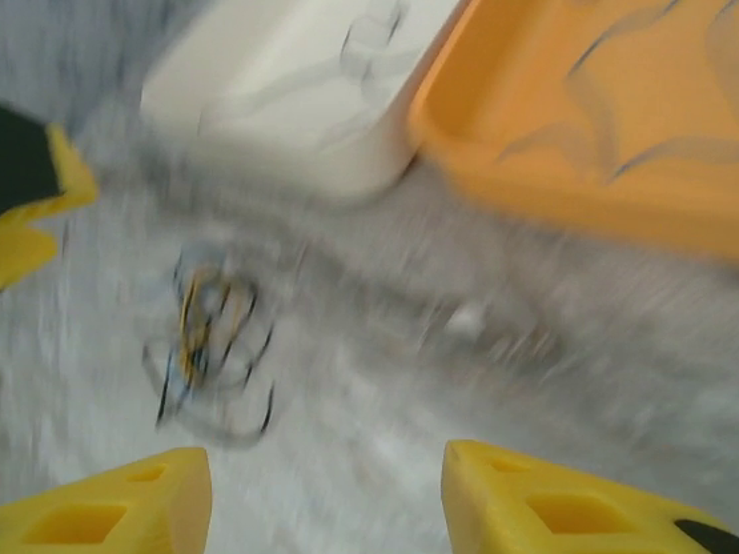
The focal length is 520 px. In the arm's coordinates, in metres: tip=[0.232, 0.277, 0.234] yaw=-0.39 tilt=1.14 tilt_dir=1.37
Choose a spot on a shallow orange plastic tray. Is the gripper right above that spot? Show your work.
Shallow orange plastic tray: pixel (579, 101)
Spot straight below the gripper: below the picture
Gap right in the picture: about 0.125 m
Gap up in the picture: about 0.293 m
Picture right, in the arm's axes = (cos(yaw), sin(yaw)) = (cos(-0.39), sin(-0.39)) = (0.925, -0.380)
Picture up, in the arm's axes = (-sin(yaw), cos(yaw)) = (0.380, 0.925)
Move = gap right * picture right + gap up * picture up = 0.125 * (0.925, -0.380) + 0.293 * (0.380, 0.925) = (0.227, 0.224) m
Goal = tip + move = (0.232, 0.277) + (0.227, 0.224) = (0.459, 0.501) m
Length of the move = sqrt(0.227^2 + 0.224^2) = 0.319 m
Lined up (within 0.02 m)? 0.319 >= 0.02, so no
